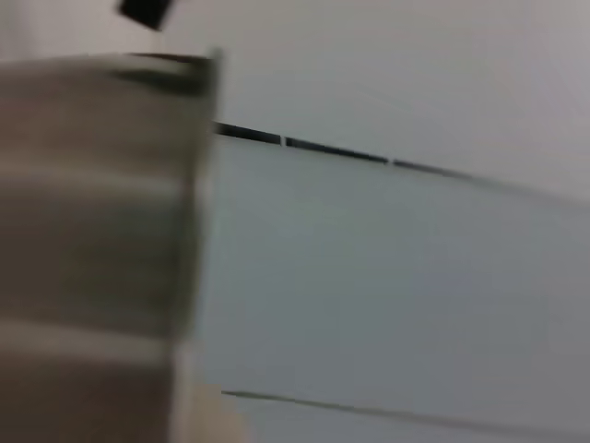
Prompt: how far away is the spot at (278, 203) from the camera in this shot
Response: Approximately 770 mm.

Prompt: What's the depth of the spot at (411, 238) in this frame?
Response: I'd say 782 mm.

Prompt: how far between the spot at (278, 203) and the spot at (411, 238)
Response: 192 mm or so.

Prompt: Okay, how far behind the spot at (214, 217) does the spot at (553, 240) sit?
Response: 135 mm more distance.

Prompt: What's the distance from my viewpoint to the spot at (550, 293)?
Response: About 774 mm from the camera.

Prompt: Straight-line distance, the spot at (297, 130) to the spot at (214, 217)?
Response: roughly 221 mm

